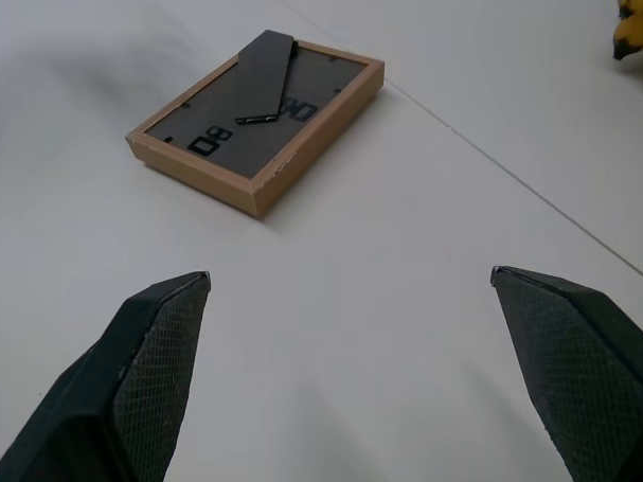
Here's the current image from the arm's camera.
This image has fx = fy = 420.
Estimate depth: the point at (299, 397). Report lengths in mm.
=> 184 millimeters
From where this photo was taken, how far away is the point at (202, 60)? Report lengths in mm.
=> 374 millimeters
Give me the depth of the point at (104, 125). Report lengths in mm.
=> 326 millimeters
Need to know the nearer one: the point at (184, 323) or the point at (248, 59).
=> The point at (184, 323)
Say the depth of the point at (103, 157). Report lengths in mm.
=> 305 millimeters
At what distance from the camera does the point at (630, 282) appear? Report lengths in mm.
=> 215 millimeters
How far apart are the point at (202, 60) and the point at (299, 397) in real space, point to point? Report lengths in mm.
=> 315 millimeters
